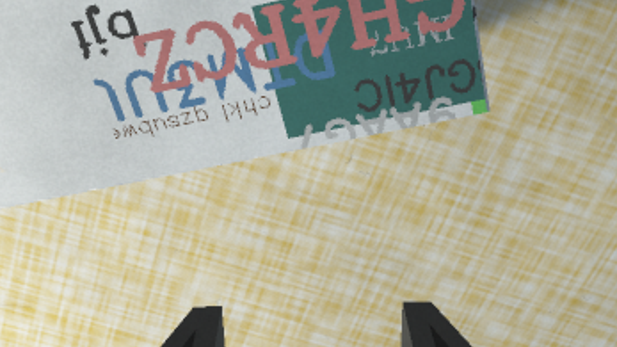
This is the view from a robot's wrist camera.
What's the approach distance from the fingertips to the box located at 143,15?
~0.060 m.

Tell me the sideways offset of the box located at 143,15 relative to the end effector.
Left: 0.037 m.

